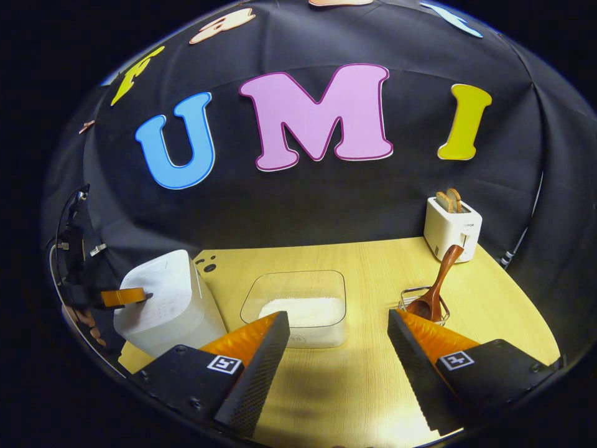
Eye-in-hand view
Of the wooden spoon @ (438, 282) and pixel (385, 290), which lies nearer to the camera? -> wooden spoon @ (438, 282)
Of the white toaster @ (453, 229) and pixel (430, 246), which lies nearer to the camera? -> white toaster @ (453, 229)
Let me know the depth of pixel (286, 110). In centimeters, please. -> 39.0
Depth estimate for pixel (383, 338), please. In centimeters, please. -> 31.7
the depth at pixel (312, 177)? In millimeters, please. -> 522
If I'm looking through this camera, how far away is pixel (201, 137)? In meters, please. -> 0.438
